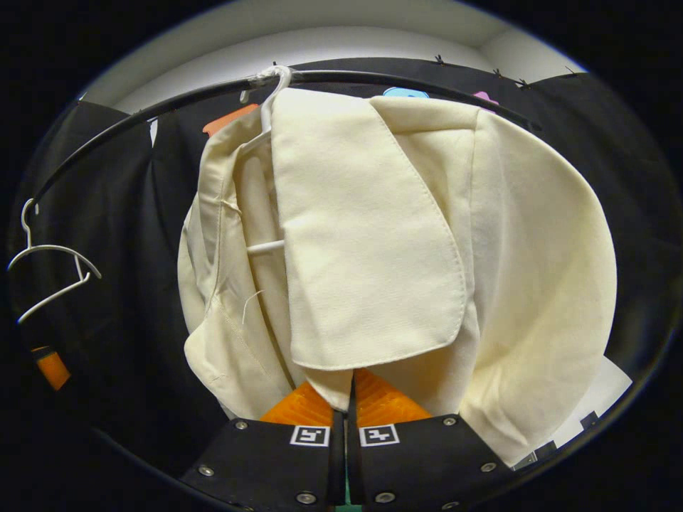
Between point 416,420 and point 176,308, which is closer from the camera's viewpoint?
point 416,420

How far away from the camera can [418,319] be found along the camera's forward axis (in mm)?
79

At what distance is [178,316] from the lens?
30.57 inches

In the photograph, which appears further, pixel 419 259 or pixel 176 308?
pixel 176 308

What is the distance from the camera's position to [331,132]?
9.2cm

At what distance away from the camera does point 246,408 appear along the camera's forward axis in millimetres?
148

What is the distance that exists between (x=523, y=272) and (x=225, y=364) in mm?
228

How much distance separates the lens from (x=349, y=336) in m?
0.077

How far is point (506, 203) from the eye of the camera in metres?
0.083

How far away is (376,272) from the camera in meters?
0.082

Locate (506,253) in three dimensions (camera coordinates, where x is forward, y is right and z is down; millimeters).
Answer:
(89, 80, -2)

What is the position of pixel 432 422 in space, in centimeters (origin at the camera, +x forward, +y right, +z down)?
(6.0, 3.5, 7.3)

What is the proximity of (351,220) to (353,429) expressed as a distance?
0.315ft

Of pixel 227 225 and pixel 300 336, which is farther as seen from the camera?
pixel 227 225

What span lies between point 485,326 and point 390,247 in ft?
0.255

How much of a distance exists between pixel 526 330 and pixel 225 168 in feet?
0.823

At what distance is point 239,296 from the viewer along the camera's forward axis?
0.176 metres
